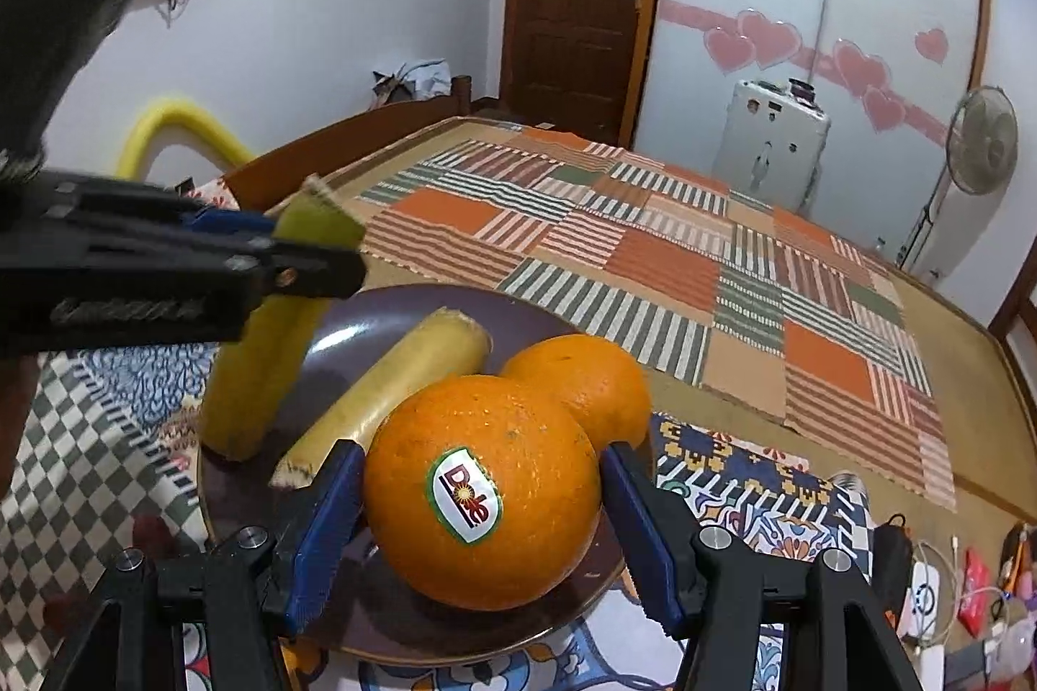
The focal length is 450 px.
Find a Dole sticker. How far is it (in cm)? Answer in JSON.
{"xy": [461, 494], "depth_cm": 9.2}
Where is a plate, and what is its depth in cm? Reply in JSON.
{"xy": [374, 618], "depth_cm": 12.3}
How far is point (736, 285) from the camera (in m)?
0.64
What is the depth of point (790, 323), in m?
0.58
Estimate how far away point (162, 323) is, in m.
0.07
